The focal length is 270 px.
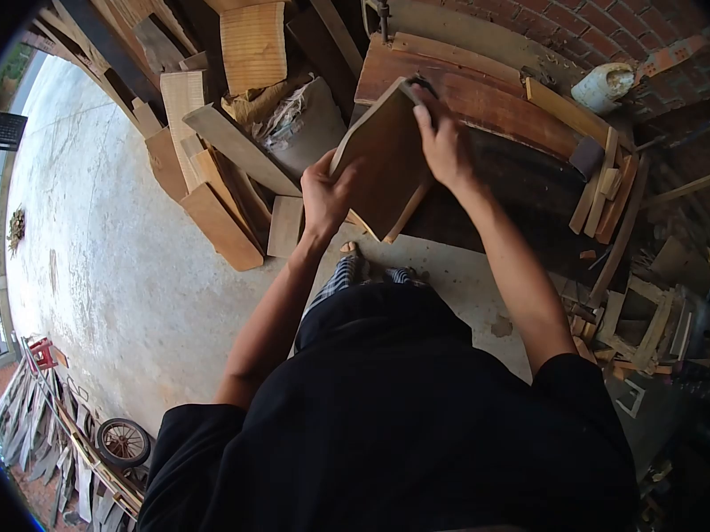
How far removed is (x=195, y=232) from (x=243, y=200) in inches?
19.71

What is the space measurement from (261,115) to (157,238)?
3.656 feet

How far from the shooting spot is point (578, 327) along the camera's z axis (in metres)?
1.201

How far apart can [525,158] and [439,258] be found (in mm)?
797

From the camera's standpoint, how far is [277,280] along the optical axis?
0.328m

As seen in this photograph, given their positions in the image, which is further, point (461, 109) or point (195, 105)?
point (195, 105)

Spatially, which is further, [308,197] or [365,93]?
[365,93]

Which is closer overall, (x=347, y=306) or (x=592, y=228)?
(x=347, y=306)

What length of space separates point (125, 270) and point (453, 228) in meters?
2.065

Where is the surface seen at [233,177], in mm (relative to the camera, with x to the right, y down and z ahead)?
(-506, -366, 1010)

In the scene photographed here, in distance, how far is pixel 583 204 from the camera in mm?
486

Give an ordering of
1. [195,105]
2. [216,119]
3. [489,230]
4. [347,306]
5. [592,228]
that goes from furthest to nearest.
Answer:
1. [195,105]
2. [216,119]
3. [592,228]
4. [347,306]
5. [489,230]

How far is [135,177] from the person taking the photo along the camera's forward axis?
1.342 m

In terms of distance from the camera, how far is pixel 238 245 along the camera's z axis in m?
1.204

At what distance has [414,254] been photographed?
1284 mm

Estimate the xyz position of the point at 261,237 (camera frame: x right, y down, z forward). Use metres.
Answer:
(-0.442, -0.134, 1.241)

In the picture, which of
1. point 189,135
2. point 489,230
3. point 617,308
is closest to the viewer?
point 489,230

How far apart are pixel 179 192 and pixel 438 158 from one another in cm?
134.6

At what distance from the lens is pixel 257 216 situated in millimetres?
1184

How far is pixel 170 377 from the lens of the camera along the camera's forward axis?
1.481 m

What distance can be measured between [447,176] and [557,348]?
9.63 inches

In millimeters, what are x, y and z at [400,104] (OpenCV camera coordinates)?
(64, -239, 347)

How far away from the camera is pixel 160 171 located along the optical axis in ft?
3.531
